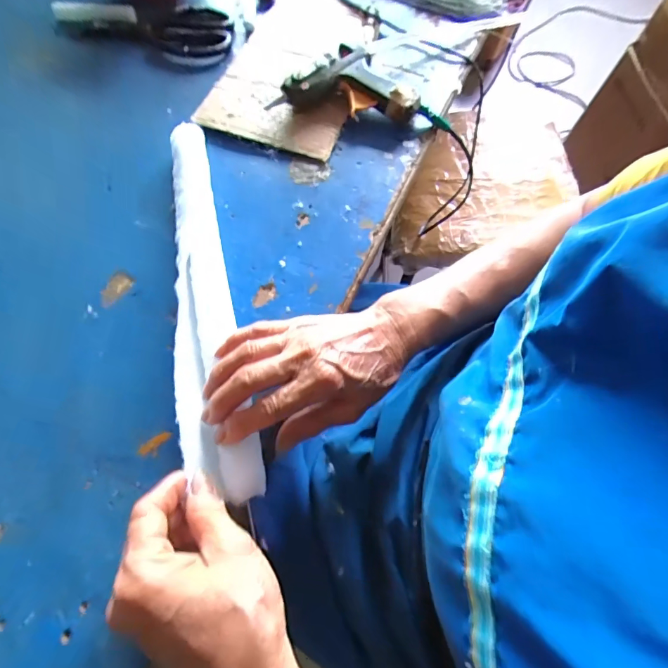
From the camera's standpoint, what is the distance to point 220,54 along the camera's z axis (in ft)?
1.499

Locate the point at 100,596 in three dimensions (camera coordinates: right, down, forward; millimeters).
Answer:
(-138, 156, 235)

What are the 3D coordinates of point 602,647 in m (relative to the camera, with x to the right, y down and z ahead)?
(0.076, 0.089, 0.112)

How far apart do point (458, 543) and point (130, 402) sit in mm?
238

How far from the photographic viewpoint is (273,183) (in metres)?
0.381

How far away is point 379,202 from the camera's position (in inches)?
14.76

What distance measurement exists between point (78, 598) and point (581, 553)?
0.269 meters

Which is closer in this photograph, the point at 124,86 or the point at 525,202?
the point at 124,86

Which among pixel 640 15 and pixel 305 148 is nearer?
pixel 305 148

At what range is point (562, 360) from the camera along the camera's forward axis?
0.186m

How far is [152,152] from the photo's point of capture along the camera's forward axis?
15.49 inches

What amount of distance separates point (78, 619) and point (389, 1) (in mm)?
707

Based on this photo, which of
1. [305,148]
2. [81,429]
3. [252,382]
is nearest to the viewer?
[252,382]

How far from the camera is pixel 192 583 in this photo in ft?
0.590

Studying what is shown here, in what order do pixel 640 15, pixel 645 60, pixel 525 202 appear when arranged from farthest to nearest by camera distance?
pixel 640 15, pixel 645 60, pixel 525 202

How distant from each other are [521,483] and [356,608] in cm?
17.5

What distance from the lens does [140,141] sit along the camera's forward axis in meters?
0.399

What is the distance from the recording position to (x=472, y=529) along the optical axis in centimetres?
16.6

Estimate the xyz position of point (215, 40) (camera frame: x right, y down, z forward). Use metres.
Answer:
(-0.138, -0.343, 0.462)

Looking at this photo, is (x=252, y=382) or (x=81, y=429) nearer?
(x=252, y=382)

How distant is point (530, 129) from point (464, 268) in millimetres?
1430

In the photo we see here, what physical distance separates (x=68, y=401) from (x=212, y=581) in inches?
7.09

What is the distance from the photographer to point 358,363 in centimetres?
26.1
